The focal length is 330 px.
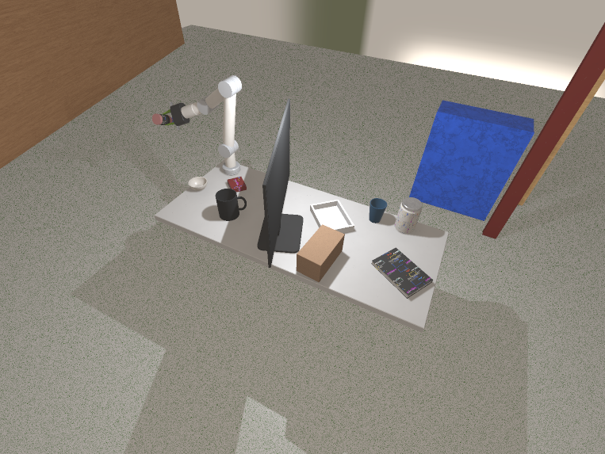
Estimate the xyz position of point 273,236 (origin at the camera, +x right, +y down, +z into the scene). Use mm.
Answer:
(-97, 33, 1102)

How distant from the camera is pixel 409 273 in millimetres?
1201

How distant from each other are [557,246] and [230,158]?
225.1cm

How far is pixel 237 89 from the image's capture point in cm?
135.8

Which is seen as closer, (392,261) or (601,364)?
(392,261)

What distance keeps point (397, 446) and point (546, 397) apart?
774 millimetres

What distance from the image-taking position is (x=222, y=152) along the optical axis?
157.0 centimetres

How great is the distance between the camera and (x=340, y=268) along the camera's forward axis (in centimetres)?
123.1

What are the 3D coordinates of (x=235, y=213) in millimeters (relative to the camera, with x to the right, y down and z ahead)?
(-286, -57, 1398)

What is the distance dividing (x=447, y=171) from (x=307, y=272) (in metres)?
1.600

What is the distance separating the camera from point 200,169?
2784 mm

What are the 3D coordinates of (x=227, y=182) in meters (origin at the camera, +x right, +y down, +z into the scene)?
(-0.370, -0.217, 1.602)

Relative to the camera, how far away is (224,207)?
1350mm

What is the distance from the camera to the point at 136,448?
1335 millimetres

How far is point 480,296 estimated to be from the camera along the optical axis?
6.321 feet

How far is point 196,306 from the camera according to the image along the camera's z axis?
5.992 ft

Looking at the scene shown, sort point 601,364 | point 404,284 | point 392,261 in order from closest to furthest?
point 404,284 < point 392,261 < point 601,364

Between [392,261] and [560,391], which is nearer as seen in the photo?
[392,261]

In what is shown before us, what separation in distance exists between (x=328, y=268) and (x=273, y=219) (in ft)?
1.048

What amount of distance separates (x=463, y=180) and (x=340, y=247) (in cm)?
148.1

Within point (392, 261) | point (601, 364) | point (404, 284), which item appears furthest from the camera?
point (601, 364)

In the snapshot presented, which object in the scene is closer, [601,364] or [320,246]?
[320,246]

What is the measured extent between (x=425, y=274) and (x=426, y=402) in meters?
0.710
